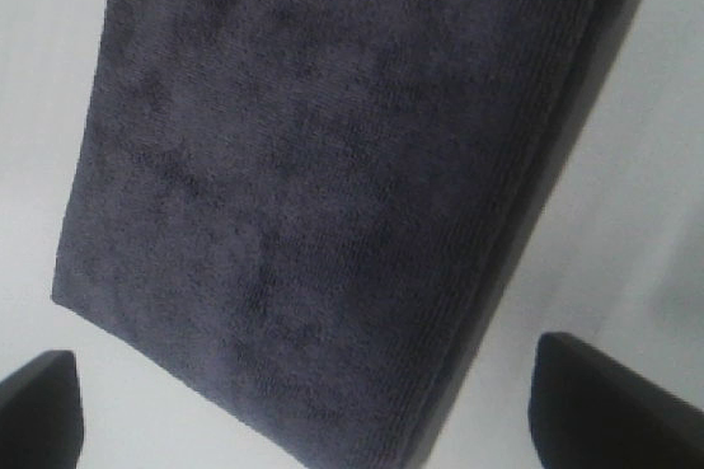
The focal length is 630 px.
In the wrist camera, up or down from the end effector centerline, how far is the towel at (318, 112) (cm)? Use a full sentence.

Looking through the wrist camera, the vertical separation between the gripper's forward line and the towel at (318, 112) is 4 cm up.

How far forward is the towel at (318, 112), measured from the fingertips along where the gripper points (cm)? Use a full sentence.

Along the gripper's pointing direction, the towel at (318, 112) lies ahead of the fingertips by 7 cm.

